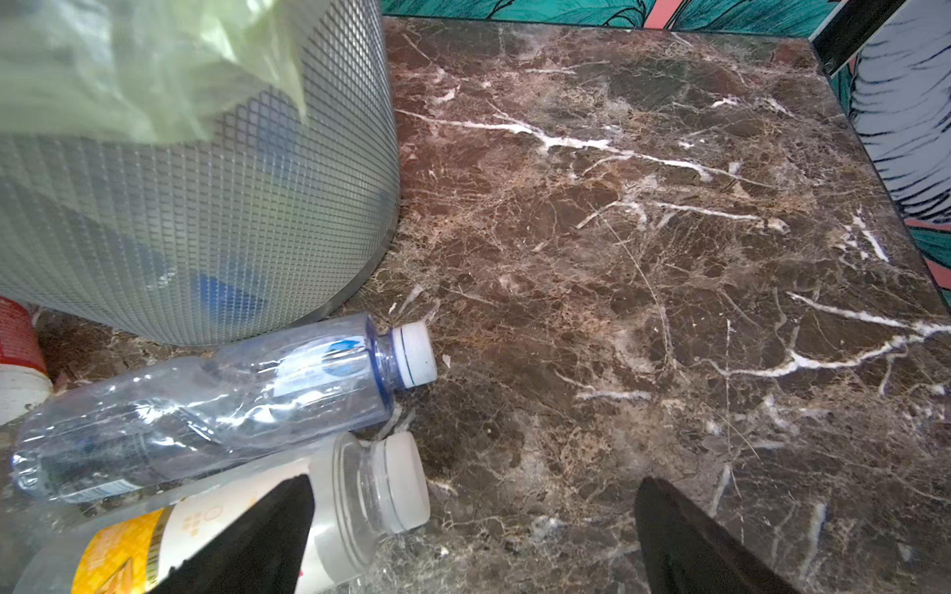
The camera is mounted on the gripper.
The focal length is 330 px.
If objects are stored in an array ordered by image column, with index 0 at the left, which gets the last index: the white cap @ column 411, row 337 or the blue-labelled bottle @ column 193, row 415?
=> the white cap
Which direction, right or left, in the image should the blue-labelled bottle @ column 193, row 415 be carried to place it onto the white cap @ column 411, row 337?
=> right
